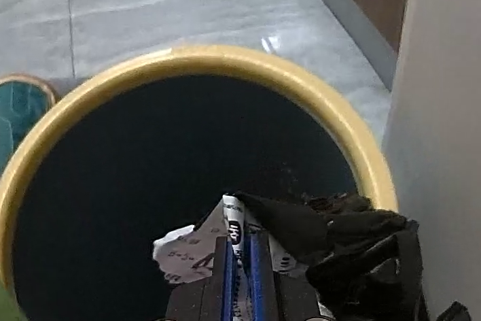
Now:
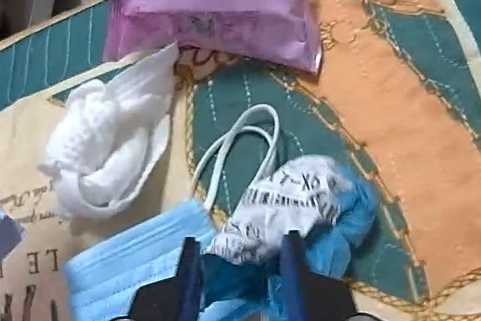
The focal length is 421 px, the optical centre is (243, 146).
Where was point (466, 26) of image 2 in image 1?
out of view
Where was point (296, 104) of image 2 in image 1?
out of view
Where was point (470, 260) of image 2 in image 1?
out of view
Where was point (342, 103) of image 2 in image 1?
out of view
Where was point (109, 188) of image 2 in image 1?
out of view
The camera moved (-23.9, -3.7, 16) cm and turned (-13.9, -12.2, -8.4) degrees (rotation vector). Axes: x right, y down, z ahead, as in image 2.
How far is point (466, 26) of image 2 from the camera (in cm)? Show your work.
Match in image 1: out of view, so can't triangulate
Depth ≈ 17.2 cm
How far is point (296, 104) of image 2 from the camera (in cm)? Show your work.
Match in image 1: out of view, so can't triangulate
Depth ≈ 19.2 cm
